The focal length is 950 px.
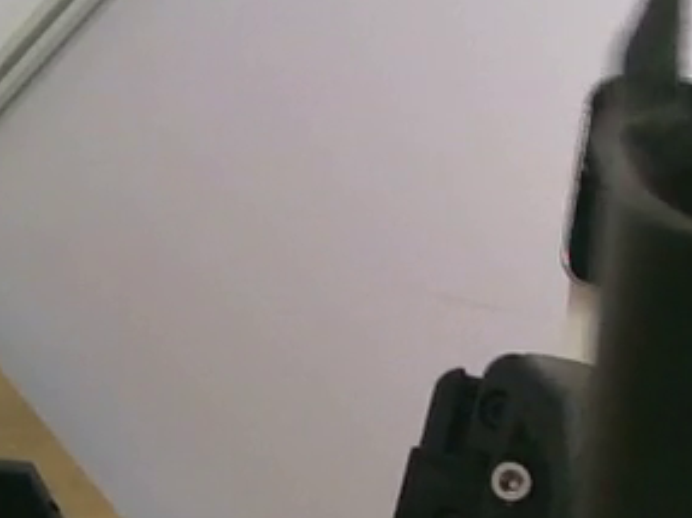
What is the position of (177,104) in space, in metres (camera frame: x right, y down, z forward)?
(-0.138, -0.126, 0.813)

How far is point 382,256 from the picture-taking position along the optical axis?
29.57 inches

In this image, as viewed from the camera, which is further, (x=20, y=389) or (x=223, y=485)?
(x=20, y=389)

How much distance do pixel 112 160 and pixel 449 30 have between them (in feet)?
0.988

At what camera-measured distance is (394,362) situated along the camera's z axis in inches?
29.12

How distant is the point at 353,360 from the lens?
0.748m

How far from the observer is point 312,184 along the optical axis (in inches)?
30.44

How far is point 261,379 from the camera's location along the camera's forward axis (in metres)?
0.767

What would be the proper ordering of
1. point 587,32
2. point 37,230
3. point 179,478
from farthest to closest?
point 37,230 → point 179,478 → point 587,32

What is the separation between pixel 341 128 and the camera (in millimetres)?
771

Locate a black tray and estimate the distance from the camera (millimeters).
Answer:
(18, 514), 534 millimeters

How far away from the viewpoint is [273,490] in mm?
754

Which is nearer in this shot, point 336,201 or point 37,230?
point 336,201

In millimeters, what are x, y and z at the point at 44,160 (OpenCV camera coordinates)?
(-256, -82, 842)

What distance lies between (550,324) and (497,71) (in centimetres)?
20.0

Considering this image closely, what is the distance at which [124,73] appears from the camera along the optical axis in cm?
82.9

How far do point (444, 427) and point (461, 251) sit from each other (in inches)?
21.45
